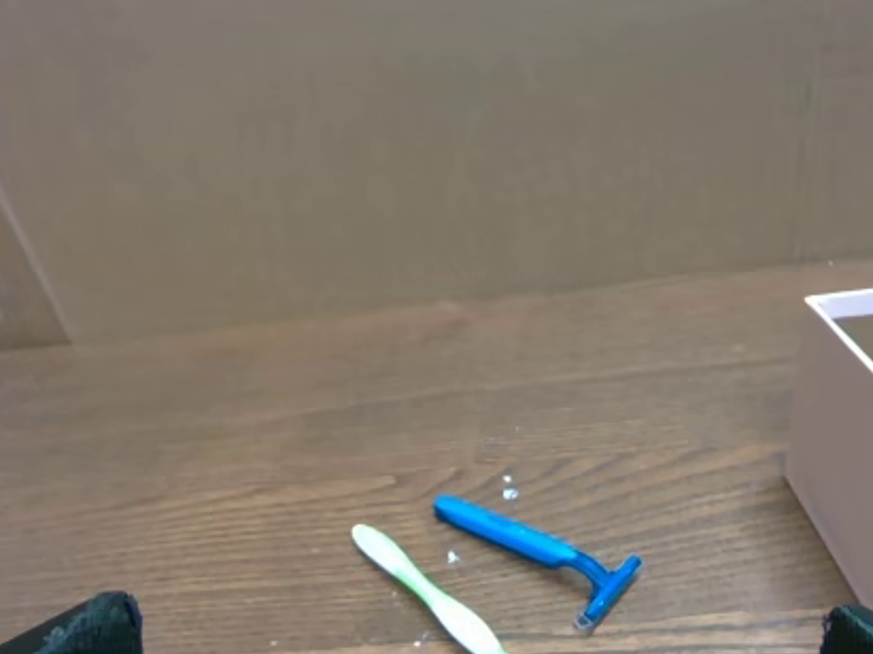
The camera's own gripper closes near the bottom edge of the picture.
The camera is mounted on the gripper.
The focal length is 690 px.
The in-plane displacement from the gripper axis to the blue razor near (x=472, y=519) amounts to 8 millimeters left and 143 millimeters down.
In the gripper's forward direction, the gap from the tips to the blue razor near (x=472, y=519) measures 213 millimeters.
